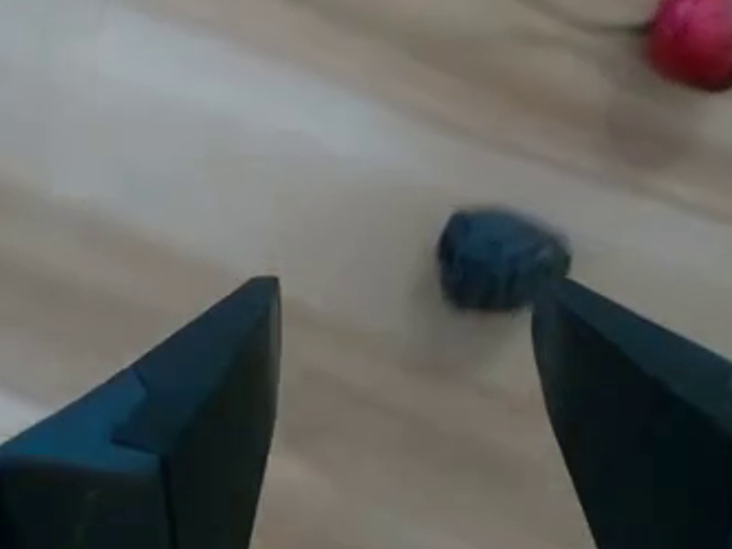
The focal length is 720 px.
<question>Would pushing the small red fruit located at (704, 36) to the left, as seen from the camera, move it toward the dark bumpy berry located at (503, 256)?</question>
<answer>Yes</answer>
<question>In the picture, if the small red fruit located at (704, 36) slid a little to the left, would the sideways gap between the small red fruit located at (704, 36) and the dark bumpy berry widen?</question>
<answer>No</answer>
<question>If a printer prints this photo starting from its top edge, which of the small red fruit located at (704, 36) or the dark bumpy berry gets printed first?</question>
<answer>The small red fruit</answer>
